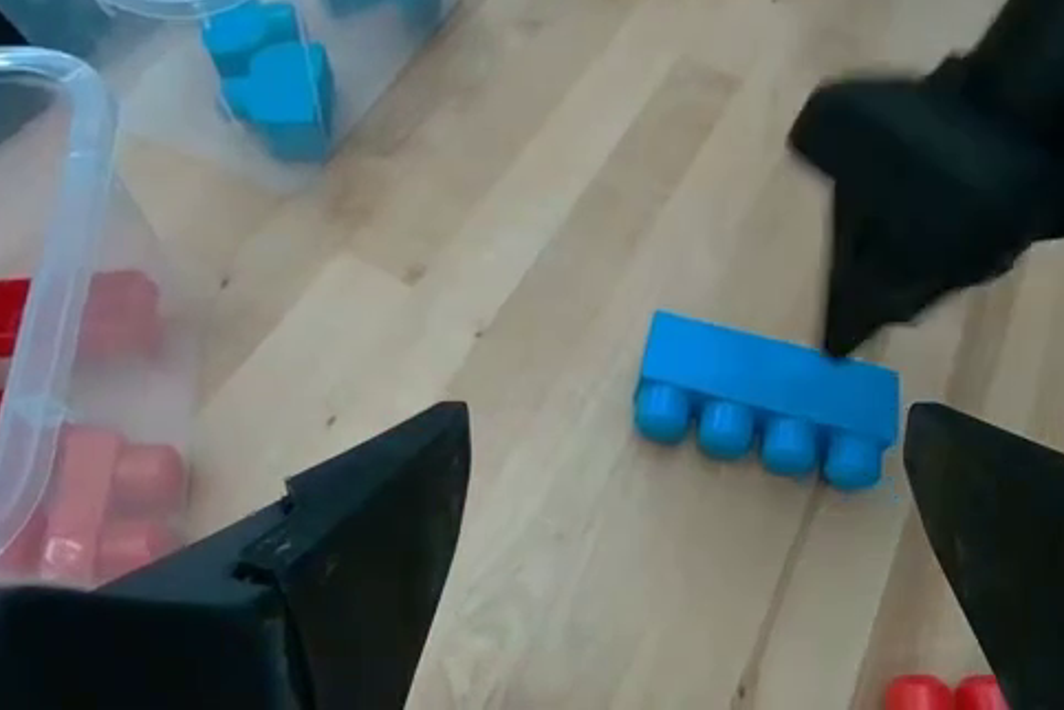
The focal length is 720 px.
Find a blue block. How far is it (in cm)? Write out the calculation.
Position in the image: (258, 25)
Edge pixels: (209, 54), (296, 11)
Apparent size = √((296 - 209)² + (54 - 11)²) = 97 px
Physical size ≈ 4.8 cm
Depth = focal length · physical size / apparent size = 720 · 4.8 / 97 = 35.6 cm
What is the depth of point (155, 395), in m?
0.326
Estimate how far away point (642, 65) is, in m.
0.497
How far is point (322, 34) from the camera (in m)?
0.371
